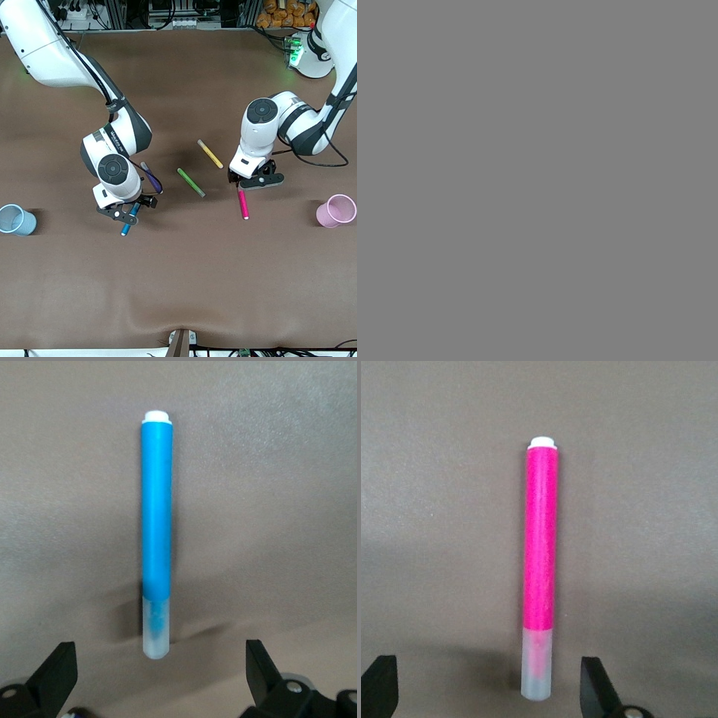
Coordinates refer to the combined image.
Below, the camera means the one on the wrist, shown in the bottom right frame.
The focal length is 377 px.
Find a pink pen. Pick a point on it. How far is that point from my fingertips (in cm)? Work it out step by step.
Where the fingertips would meet: pixel (488, 685), depth ≈ 16.4 cm
Pink pen: pixel (538, 571), depth ≈ 18.8 cm
Ahead = object depth − fingertip depth = 18.8 − 16.4 = 2.4 cm
Right of the fingertips ≈ 2.4 cm
Down from the fingertips ≈ -4.9 cm
Total distance = √(ahead² + right² + down²) = √(2.4² + 2.4² + (-4.9)²) = 6.0 cm
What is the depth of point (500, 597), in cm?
20.0
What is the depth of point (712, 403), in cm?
19.1
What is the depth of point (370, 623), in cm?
20.5
